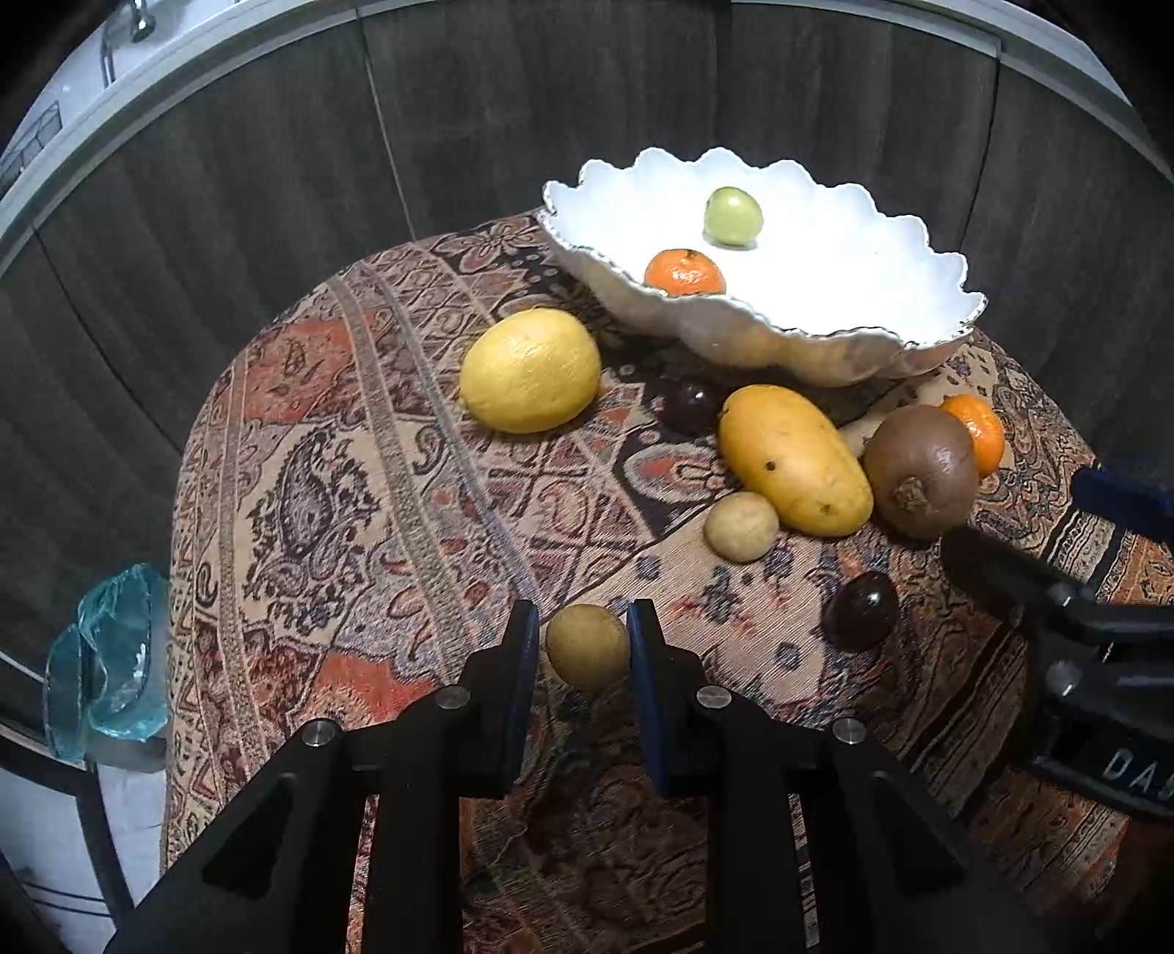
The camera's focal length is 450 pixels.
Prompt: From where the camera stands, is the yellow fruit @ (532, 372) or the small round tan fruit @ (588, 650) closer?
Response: the small round tan fruit

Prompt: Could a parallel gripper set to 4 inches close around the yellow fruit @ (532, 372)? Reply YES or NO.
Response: YES

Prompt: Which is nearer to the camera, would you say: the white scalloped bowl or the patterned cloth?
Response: the patterned cloth

